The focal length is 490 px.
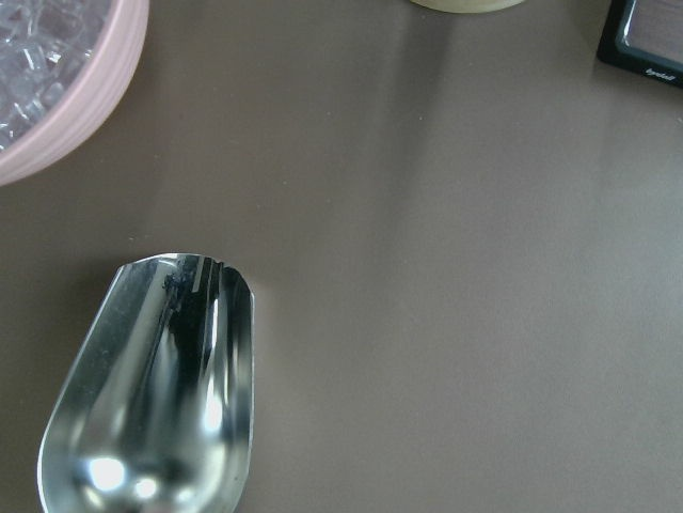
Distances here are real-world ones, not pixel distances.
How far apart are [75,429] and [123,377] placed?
0.032 meters

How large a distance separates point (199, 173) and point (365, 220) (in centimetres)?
9.5

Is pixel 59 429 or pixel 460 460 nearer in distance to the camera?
pixel 59 429

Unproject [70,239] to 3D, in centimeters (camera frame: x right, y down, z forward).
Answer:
(-14.8, -0.8, 26.9)

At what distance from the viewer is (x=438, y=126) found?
275mm

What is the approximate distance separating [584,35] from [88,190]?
289 millimetres

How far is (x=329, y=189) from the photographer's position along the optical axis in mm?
274

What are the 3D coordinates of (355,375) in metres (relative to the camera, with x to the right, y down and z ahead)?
(0.007, 0.067, 0.276)

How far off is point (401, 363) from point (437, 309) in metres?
0.036

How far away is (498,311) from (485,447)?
0.254ft

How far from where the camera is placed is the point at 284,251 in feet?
0.897

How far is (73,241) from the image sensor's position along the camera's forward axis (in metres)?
0.269

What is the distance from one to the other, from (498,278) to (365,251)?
0.252ft

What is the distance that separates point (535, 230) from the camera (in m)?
0.278

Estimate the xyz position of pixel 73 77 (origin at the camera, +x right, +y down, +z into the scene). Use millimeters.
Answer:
(-114, -75, 209)

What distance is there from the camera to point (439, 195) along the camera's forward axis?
10.86 inches

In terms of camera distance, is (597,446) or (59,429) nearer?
(59,429)

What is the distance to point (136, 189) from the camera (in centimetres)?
27.0

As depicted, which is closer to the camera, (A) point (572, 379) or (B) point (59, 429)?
(B) point (59, 429)

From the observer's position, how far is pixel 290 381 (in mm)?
275

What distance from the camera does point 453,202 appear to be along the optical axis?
0.276m
